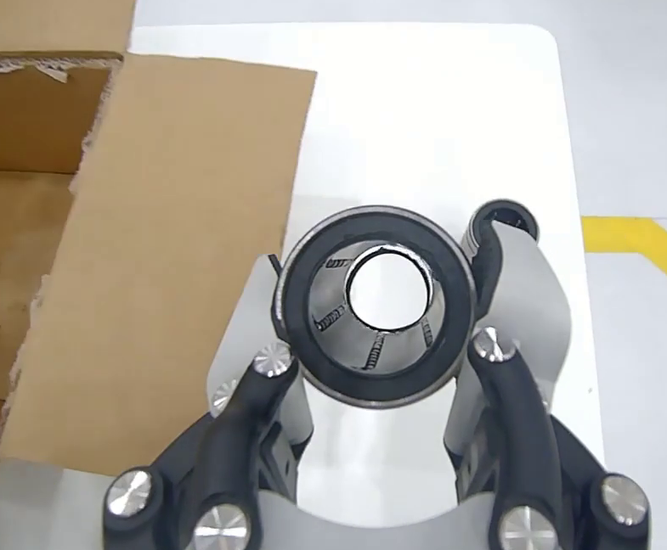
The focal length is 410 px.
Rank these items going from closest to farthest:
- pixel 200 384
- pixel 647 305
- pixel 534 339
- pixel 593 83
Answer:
pixel 534 339
pixel 200 384
pixel 647 305
pixel 593 83

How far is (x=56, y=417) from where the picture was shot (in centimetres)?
20.4

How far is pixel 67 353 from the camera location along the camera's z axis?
0.212 m

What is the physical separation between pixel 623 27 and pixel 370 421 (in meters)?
1.503

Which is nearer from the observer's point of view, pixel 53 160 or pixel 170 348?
pixel 170 348

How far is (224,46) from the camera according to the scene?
18.21 inches

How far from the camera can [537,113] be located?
1.233 feet

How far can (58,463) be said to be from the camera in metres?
0.198

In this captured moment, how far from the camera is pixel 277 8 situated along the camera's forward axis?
1.317 meters

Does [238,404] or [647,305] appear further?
[647,305]

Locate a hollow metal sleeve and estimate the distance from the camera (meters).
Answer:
(378, 309), 0.351 meters

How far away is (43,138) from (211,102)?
220 millimetres

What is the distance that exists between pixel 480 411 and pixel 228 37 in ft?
1.672

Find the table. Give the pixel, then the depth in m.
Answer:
(424, 107), 0.399 m

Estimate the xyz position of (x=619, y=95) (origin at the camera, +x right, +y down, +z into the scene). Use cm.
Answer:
(83.7, -53.3, 104.3)

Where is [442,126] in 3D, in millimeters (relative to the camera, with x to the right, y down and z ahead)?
(106, -150, 390)

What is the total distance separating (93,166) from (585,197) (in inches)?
42.05

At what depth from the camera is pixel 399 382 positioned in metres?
0.094

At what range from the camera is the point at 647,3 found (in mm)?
1122
